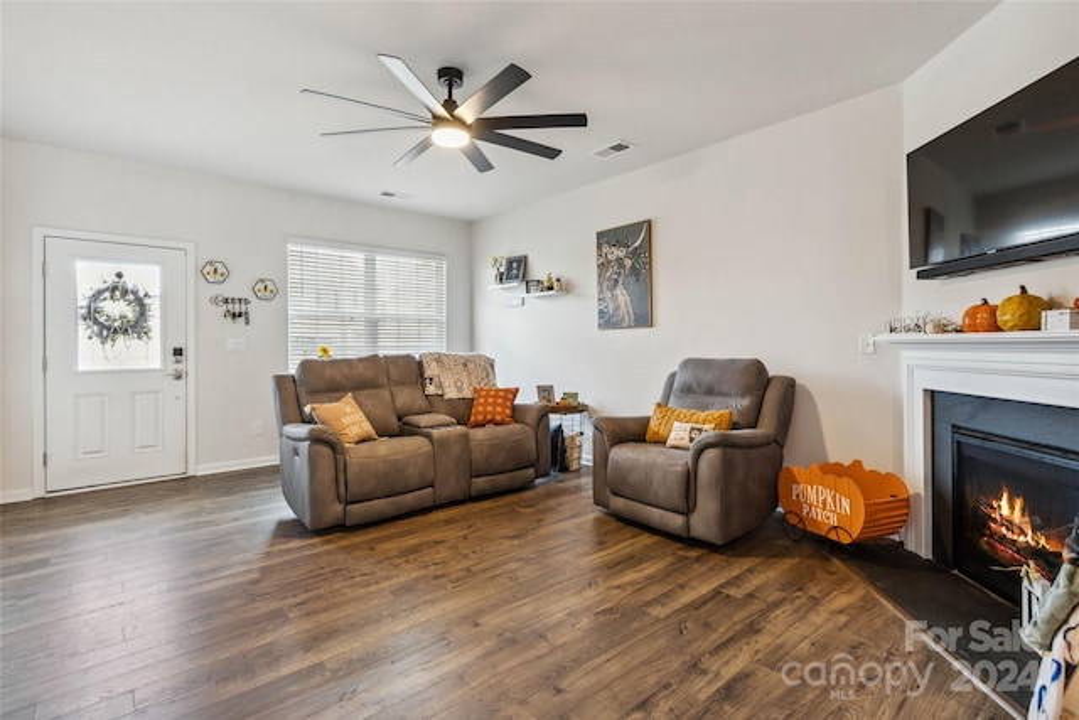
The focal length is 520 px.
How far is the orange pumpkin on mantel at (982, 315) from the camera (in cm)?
224.6
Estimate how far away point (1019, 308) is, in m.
2.061
